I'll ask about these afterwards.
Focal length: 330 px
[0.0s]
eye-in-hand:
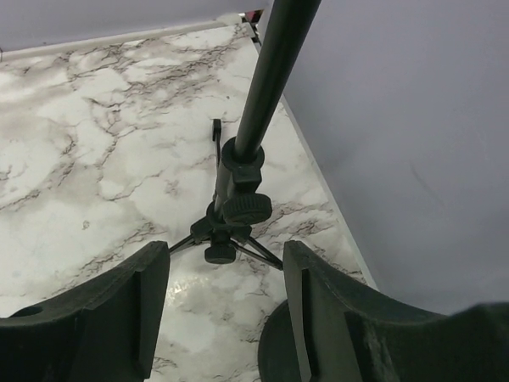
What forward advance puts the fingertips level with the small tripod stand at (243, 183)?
1.8 cm
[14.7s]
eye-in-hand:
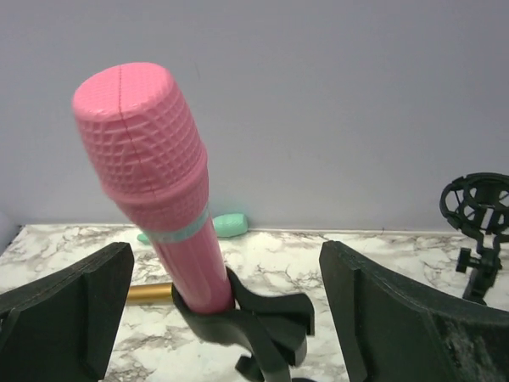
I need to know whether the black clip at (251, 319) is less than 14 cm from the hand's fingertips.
Yep
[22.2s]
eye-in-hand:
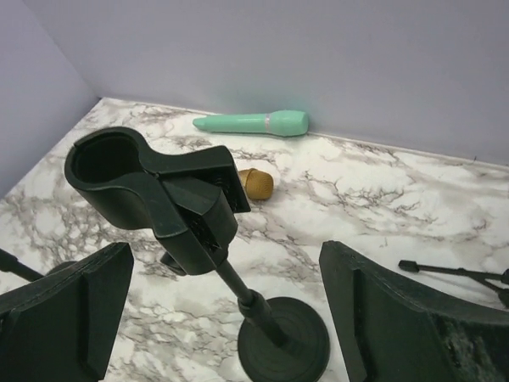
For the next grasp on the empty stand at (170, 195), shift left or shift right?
Left
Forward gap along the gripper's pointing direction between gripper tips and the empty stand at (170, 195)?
1.7 cm
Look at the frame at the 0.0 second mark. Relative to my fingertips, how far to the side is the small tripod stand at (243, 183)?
0.8 cm to the right
